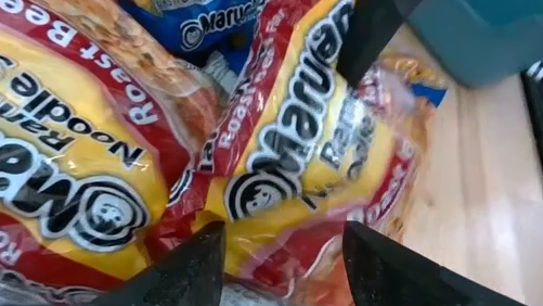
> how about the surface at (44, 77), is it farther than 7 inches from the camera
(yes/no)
no
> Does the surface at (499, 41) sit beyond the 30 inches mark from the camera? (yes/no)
no
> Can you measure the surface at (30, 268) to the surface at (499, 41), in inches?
Straight line: 13.9 inches.
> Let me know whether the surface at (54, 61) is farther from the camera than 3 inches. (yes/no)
yes
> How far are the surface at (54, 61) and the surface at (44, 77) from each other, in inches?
About 0.3 inches apart.
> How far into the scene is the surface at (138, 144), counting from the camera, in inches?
4.5 inches, roughly.
